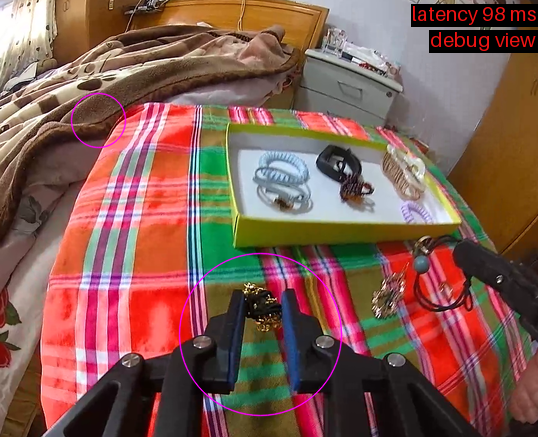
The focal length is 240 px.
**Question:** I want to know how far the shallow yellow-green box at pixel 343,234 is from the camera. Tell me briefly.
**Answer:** The shallow yellow-green box at pixel 343,234 sits about 19.0 cm away.

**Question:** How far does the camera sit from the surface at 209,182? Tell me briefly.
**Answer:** Looks like 22.5 cm.

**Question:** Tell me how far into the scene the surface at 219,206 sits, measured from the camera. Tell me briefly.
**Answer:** I'd estimate 20.6 cm.

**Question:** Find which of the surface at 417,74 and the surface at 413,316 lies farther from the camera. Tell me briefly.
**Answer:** The surface at 417,74.

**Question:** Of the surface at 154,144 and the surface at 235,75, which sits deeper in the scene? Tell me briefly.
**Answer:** The more distant is the surface at 235,75.

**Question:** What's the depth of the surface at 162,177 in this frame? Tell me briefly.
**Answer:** Roughly 21.6 cm.

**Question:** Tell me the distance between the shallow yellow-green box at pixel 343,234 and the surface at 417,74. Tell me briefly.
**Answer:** Looks like 136.2 cm.

